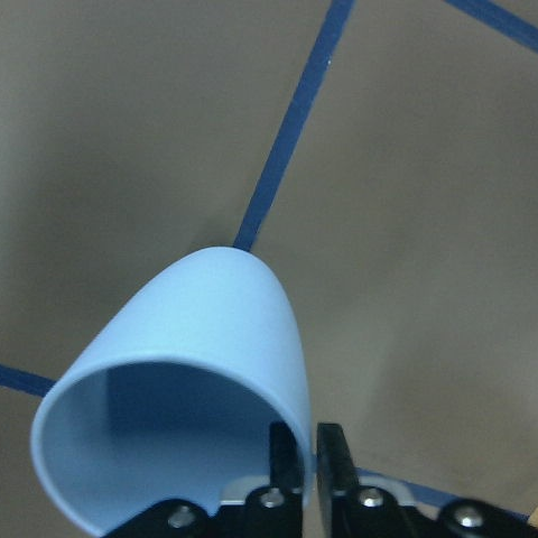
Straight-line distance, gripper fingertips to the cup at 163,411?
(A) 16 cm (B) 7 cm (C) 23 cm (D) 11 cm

(B) 7 cm

